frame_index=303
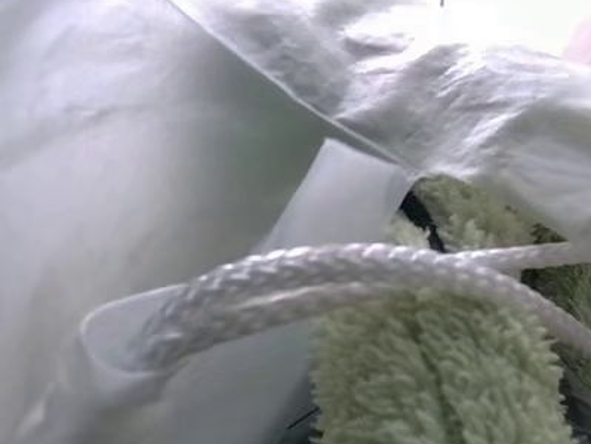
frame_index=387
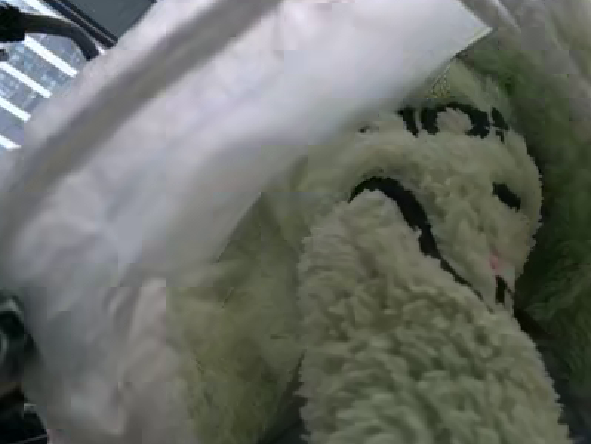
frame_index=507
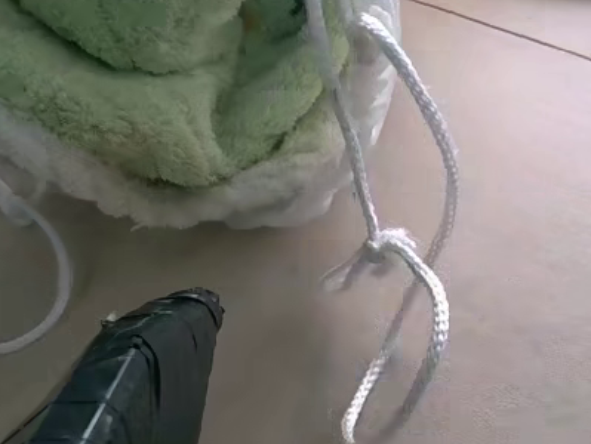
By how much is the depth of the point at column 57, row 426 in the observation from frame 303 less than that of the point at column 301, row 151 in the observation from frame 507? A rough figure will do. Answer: 49 mm
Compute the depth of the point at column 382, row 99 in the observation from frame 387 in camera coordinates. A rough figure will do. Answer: 94 mm
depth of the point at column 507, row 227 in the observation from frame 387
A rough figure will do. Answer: 67 mm
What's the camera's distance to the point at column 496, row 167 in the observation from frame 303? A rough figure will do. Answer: 73 mm
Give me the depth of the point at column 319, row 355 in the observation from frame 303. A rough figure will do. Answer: 61 mm
